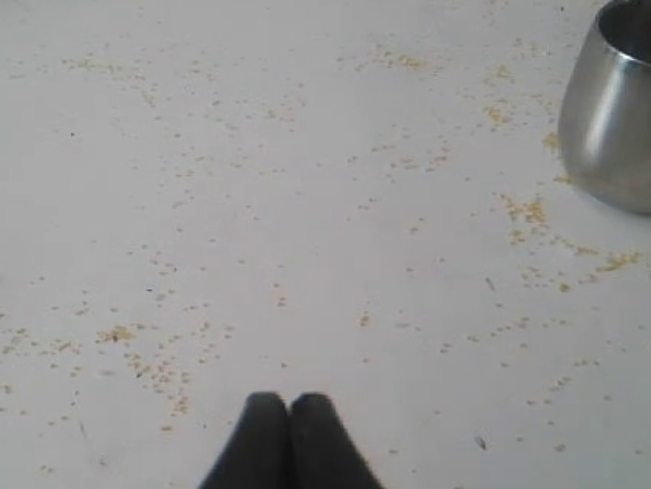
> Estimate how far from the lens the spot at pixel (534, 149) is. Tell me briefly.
About 0.389 m.
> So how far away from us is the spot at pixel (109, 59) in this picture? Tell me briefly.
0.465 m.
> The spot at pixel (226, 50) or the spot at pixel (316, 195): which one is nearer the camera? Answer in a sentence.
That's the spot at pixel (316, 195).
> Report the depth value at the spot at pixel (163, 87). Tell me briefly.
Approximately 0.441 m.
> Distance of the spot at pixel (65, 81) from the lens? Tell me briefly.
Depth: 0.448 m.
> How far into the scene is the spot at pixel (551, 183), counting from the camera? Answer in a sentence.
It's about 0.369 m away.
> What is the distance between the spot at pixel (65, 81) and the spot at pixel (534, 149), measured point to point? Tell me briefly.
Looks like 0.271 m.
